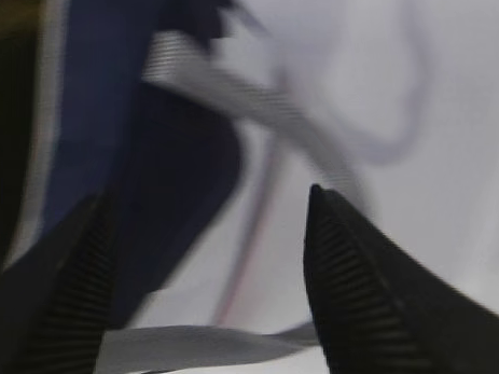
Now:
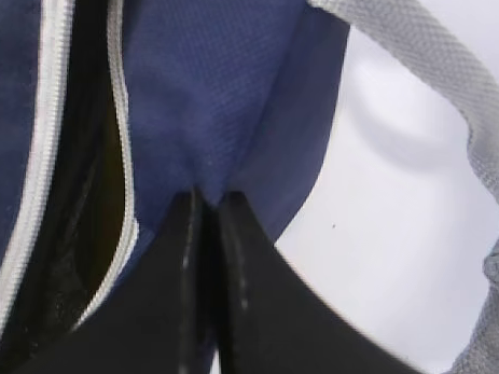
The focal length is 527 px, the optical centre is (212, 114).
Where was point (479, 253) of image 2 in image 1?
out of view
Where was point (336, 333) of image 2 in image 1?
on the gripper
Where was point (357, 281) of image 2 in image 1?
out of view
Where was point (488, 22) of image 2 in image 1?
out of view
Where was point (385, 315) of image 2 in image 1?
out of view
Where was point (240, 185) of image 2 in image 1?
moved
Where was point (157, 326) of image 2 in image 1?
on the gripper
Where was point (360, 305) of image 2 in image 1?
out of view
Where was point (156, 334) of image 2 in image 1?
on the gripper
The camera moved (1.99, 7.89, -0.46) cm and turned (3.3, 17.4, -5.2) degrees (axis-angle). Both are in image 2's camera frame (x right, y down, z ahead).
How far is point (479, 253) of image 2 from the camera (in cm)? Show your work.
In image 1: out of view, so can't triangulate
Estimated depth ≈ 29.8 cm
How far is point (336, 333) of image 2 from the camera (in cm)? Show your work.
In image 1: it moves with the camera, so can't triangulate
Estimated depth ≈ 6.8 cm
